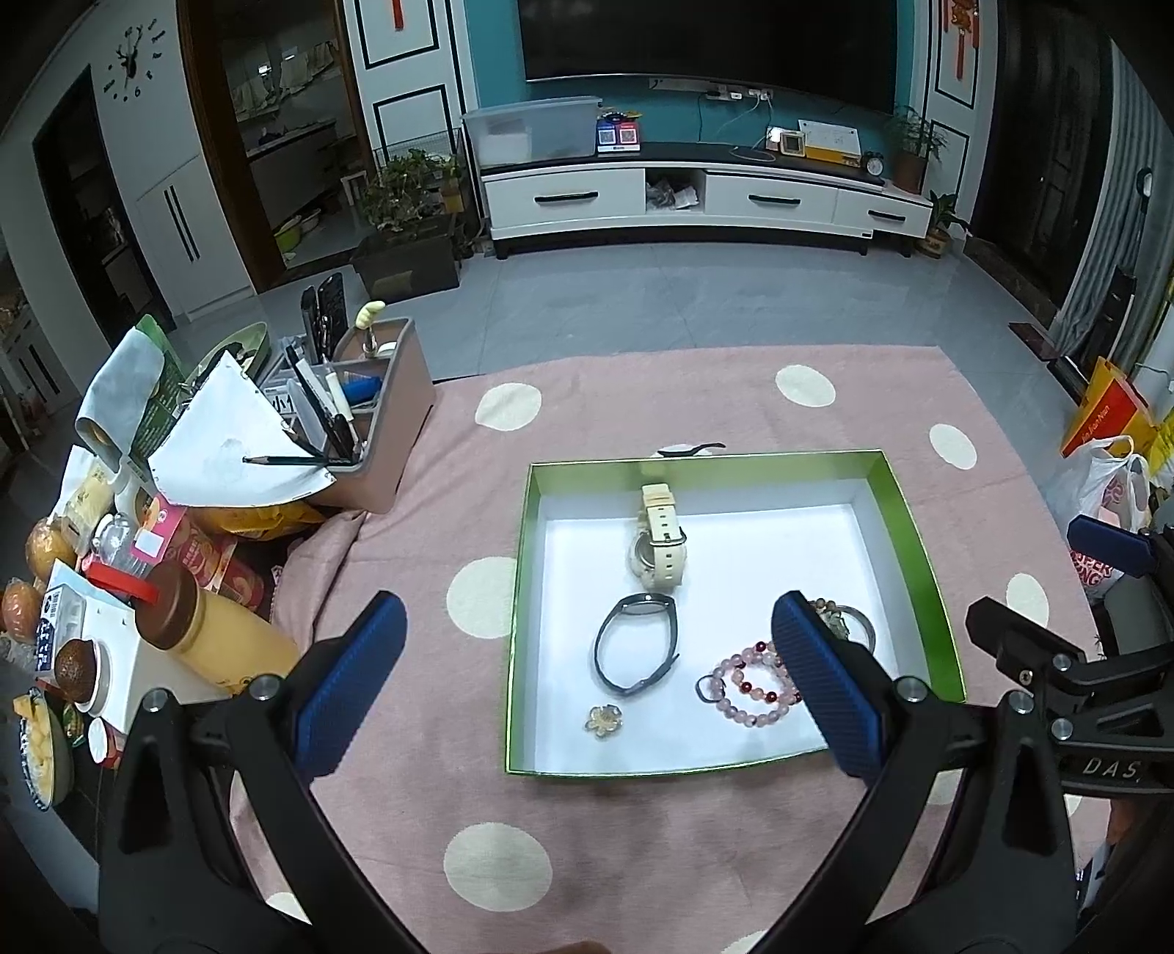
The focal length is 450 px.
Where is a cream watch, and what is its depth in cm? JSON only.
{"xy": [658, 551], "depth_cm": 28.4}
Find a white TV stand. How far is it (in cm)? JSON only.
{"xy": [756, 197], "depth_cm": 147.8}
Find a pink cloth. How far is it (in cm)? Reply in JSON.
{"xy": [670, 849], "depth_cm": 20.4}
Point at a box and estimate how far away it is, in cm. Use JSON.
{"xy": [821, 525], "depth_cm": 34.4}
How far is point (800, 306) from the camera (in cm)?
137.6
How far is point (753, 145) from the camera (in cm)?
154.8
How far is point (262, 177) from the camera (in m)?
1.781
